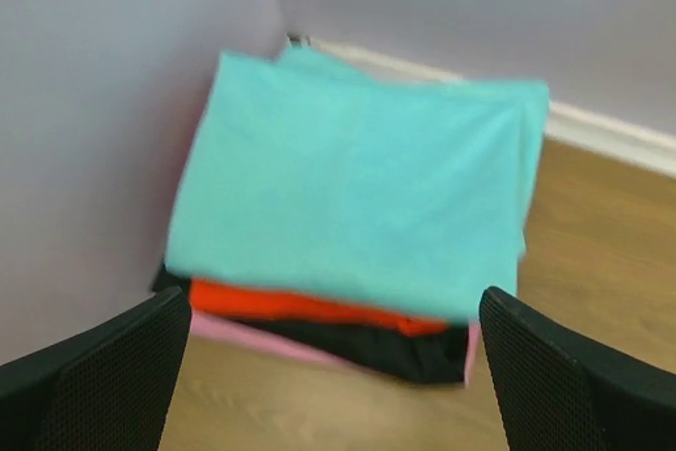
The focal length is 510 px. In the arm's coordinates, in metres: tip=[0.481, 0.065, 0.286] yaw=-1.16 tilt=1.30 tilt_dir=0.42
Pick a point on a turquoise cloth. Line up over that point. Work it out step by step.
Turquoise cloth: pixel (363, 190)
Going straight down, the gripper lands at: (359, 404)
Offset right in the image ≈ 0.007 m
Offset up in the image ≈ 0.129 m
Image right, in the arm's axes = (cos(yaw), sin(yaw)) = (cos(-1.16), sin(-1.16)) = (0.399, -0.917)
Image up, in the arm's axes = (-sin(yaw), cos(yaw)) = (0.917, 0.399)
Move = offset right * image right + offset up * image up = 0.007 * (0.399, -0.917) + 0.129 * (0.917, 0.399) = (0.121, 0.045) m
Goal = tip + move = (0.481, 0.065) + (0.121, 0.045) = (0.602, 0.110) m
Length of the move = sqrt(0.121^2 + 0.045^2) = 0.129 m
Lined up before the move (within 0.02 m)? 0.129 >= 0.02, so no
